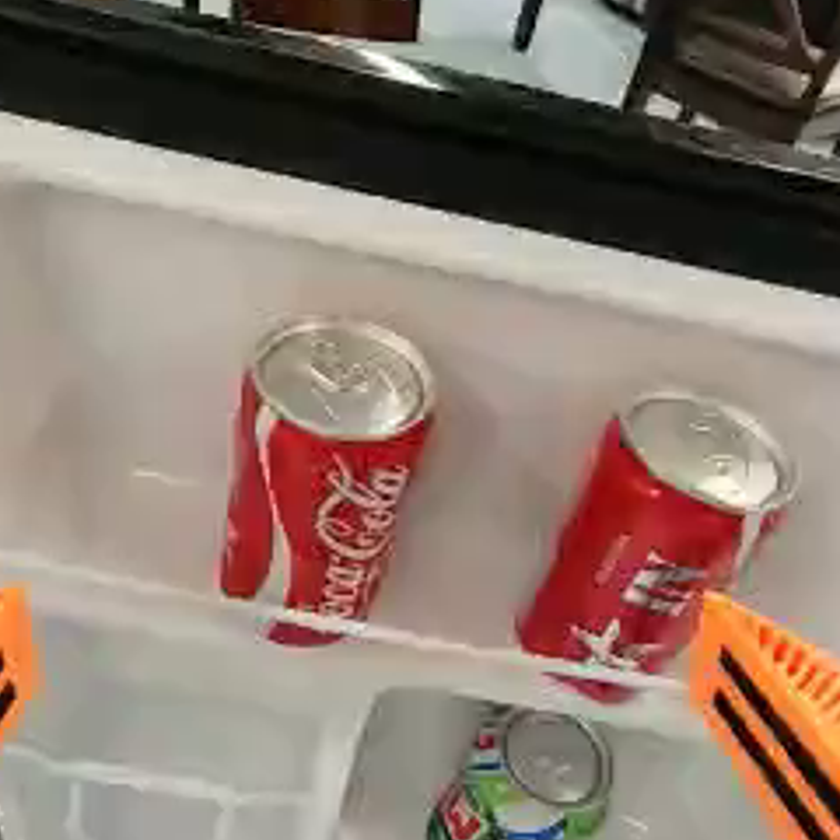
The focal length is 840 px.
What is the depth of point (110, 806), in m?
0.38
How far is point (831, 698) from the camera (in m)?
0.14
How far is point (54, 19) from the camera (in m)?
0.22
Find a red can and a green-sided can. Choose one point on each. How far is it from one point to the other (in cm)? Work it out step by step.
Red can: at (334, 400), depth ≈ 23.7 cm
Green-sided can: at (530, 796), depth ≈ 36.0 cm
Gap across the image ≈ 18.5 cm
Depth gap = 36.0 - 23.7 = 12.3 cm
Total distance = sqrt(gap across the image^2 + depth gap^2) = sqrt(18.5^2 + 12.3^2) = 22.2 cm
